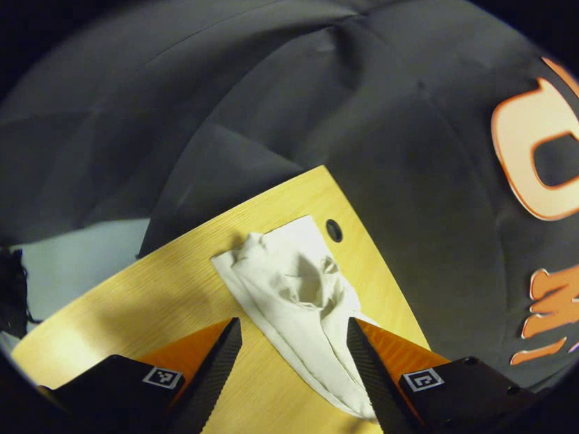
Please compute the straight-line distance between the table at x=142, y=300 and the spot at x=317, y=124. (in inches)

17.4 inches

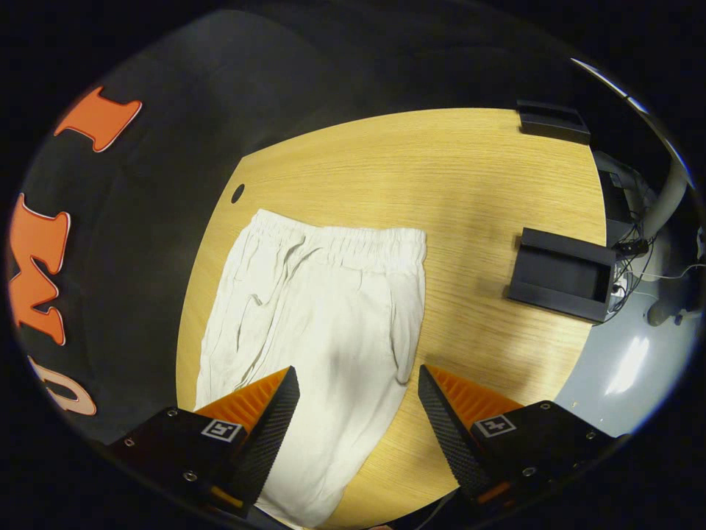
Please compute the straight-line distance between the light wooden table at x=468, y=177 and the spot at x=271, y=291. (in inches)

10.7 inches

